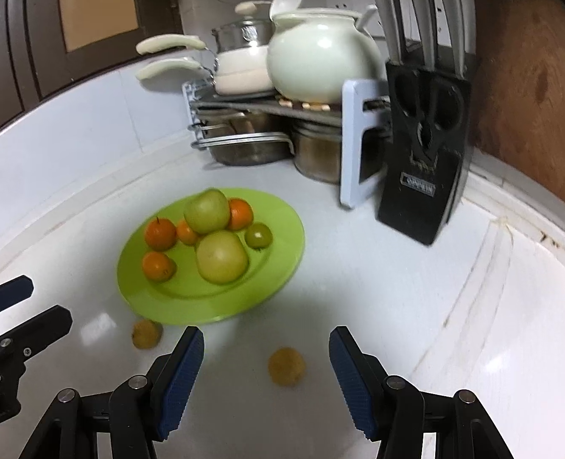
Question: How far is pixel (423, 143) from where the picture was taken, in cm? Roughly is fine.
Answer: 23 cm

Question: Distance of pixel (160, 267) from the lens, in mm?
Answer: 245 mm

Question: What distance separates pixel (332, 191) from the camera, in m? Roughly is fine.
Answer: 0.39 m

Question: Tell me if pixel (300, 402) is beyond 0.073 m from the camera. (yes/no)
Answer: Yes

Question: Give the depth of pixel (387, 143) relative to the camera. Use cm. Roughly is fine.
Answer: 35 cm

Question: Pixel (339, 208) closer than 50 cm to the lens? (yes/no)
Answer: Yes

